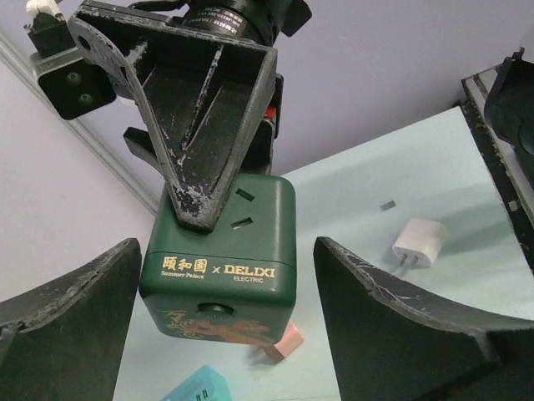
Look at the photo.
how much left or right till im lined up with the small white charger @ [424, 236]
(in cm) 21.0 centimetres to the right.
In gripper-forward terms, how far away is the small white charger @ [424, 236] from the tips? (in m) 0.135 metres.
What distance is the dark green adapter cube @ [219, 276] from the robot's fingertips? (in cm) 2.7 centimetres.
